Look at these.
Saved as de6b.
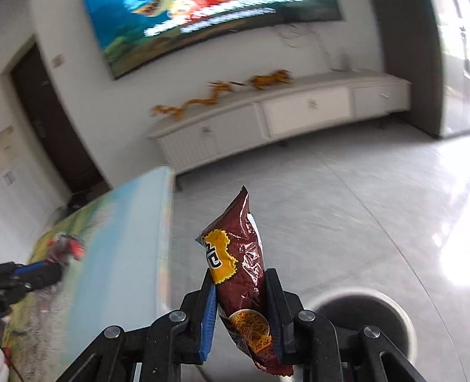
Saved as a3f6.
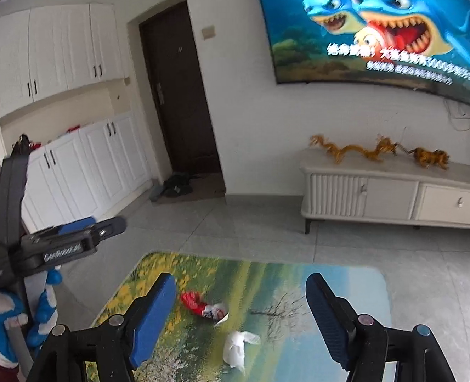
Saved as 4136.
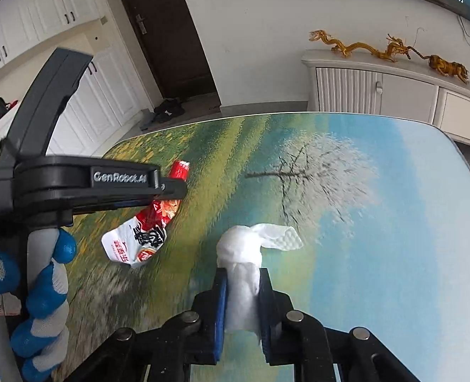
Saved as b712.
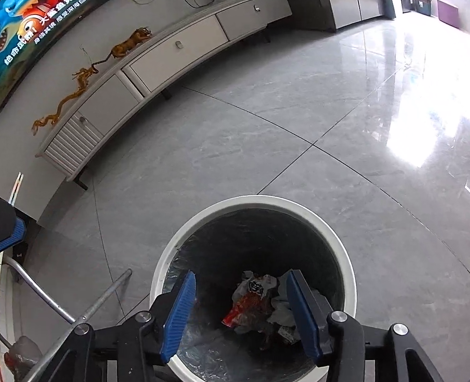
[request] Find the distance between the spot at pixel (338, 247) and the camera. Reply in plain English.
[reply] The depth of the spot at pixel (338, 247) is 201 mm.
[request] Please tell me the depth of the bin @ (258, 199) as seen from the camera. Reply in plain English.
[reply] The range from the camera to the bin @ (258, 199) is 273 mm.
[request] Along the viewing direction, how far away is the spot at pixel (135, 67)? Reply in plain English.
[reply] The depth of the spot at pixel (135, 67) is 917 mm.
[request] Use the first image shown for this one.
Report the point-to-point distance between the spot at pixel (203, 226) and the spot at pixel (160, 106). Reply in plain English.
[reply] Between the spot at pixel (203, 226) and the spot at pixel (160, 106), the distance is 759 mm.
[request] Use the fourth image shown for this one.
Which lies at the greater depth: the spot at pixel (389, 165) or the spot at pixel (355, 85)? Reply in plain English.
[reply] Between the spot at pixel (355, 85) and the spot at pixel (389, 165), the one that lies farther from the camera is the spot at pixel (355, 85).
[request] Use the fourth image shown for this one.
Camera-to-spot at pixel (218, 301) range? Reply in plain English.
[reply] From the lens, the spot at pixel (218, 301) is about 338 mm away.
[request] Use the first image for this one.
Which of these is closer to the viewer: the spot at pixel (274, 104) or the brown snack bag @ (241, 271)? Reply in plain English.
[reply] From the camera's viewpoint, the closer of the spot at pixel (274, 104) and the brown snack bag @ (241, 271) is the brown snack bag @ (241, 271).
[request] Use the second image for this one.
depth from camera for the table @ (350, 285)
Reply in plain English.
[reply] The z-distance from the camera to the table @ (350, 285) is 330 mm.
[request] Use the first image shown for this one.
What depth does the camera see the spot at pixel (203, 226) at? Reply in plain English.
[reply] The estimated depth of the spot at pixel (203, 226) from the camera is 1012 mm.
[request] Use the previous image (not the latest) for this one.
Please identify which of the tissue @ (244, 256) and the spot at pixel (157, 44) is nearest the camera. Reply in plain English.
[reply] Of the tissue @ (244, 256) and the spot at pixel (157, 44), nearest the camera position is the tissue @ (244, 256).
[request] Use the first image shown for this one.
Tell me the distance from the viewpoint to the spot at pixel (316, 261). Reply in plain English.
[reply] The depth of the spot at pixel (316, 261) is 690 mm.
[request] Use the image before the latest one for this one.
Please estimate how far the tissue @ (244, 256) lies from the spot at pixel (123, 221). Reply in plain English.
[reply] Measured point to point, the tissue @ (244, 256) and the spot at pixel (123, 221) are 155 mm apart.
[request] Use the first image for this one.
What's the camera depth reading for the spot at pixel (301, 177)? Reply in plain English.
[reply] The spot at pixel (301, 177) sits 1091 mm from the camera.
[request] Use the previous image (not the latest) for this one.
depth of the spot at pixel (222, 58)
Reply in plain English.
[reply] The distance between the lens and the spot at pixel (222, 58) is 1140 mm.
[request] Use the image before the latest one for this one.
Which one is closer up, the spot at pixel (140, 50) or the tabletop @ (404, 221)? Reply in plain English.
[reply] Of the spot at pixel (140, 50) and the tabletop @ (404, 221), the camera is closer to the tabletop @ (404, 221).
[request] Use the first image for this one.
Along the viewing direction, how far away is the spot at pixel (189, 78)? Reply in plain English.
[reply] In camera coordinates, the spot at pixel (189, 78) has a depth of 1220 mm.
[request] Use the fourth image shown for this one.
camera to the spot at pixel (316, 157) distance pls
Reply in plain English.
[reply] The estimated depth of the spot at pixel (316, 157) from the camera is 595 mm.
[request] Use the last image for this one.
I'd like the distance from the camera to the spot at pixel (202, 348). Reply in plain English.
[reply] In camera coordinates, the spot at pixel (202, 348) has a depth of 233 mm.
